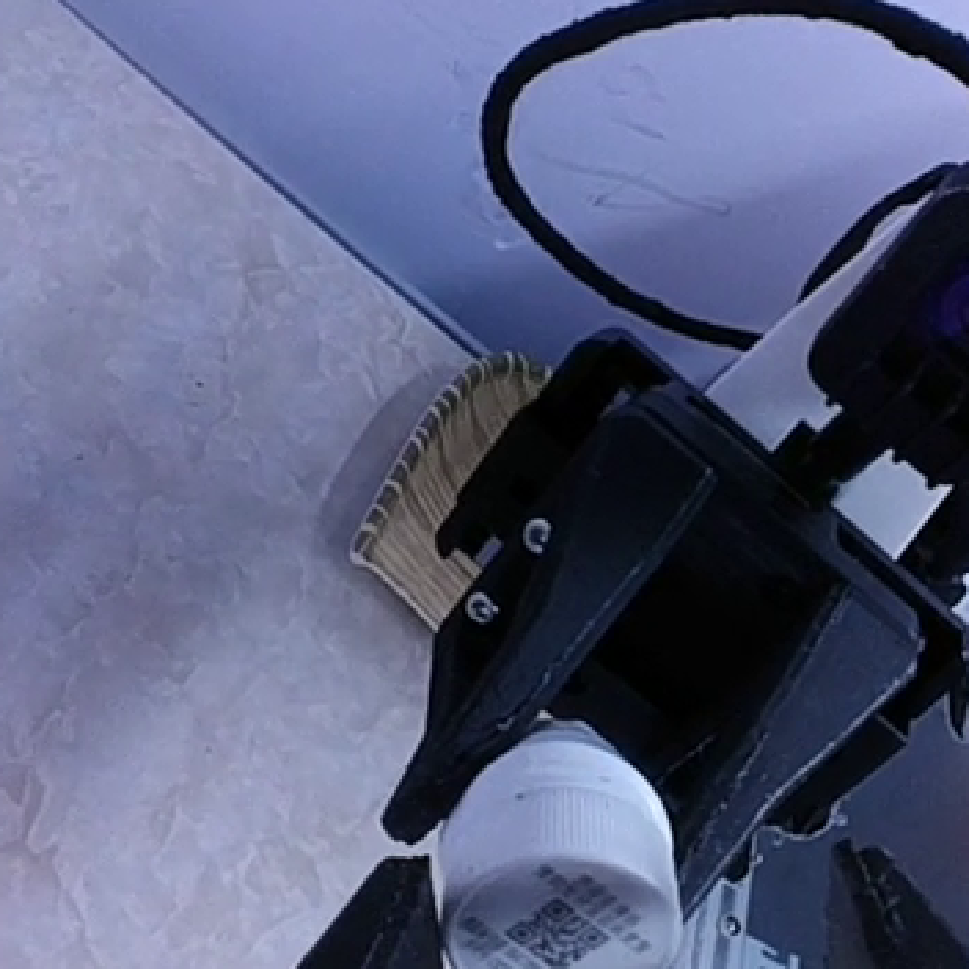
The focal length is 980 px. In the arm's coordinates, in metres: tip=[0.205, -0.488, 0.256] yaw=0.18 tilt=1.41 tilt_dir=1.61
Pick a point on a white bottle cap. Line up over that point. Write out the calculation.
White bottle cap: pixel (554, 854)
Spot straight below the gripper: (580, 920)
Offset right in the picture ≈ -0.005 m
Offset up in the picture ≈ 0.006 m
Picture right, in the arm's axes = (cos(yaw), sin(yaw)) = (cos(0.18), sin(0.18)) = (0.984, 0.179)
Picture up, in the arm's axes = (-sin(yaw), cos(yaw)) = (-0.179, 0.984)
Move = offset right · picture right + offset up · picture up = -0.005 · (0.984, 0.179) + 0.006 · (-0.179, 0.984) = (-0.006, 0.005) m
Goal = tip + move = (0.205, -0.488) + (-0.006, 0.005) = (0.199, -0.483) m
Distance to move = √((-0.006)² + 0.005²) = 0.008 m
Lined up before the move (within 0.02 m)? 0.008 < 0.02, so yes
